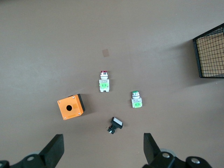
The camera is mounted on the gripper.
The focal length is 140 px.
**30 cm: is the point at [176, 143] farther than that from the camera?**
Yes.

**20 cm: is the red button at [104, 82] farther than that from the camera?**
Yes.

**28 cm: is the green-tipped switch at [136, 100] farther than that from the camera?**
Yes.

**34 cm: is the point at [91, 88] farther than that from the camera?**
Yes.

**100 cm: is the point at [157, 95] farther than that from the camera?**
No.

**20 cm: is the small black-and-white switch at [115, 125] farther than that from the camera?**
Yes.

